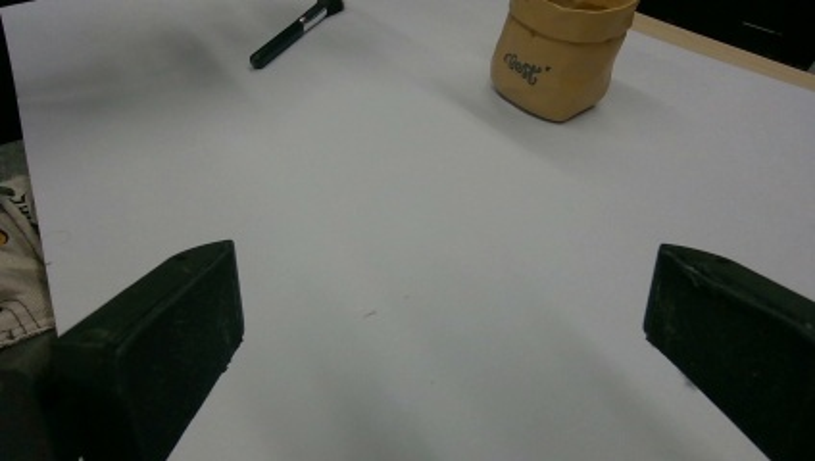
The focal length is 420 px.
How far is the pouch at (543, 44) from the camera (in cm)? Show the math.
True size ≈ 7.6 cm
Edge pixels: (502, 31), (612, 66)
Size in the image = √((612 - 502)² + (66 - 31)²) = 115 px
Distance = focal length · true size / size in the image = 420 · 7.6 / 115 = 27.8 cm
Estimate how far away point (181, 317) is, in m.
0.068
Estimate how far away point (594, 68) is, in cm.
26.6
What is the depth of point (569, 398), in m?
0.164
